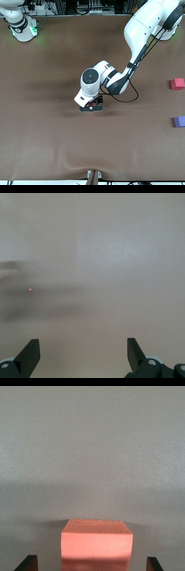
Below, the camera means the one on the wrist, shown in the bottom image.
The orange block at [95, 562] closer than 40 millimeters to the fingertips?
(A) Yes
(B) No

(A)

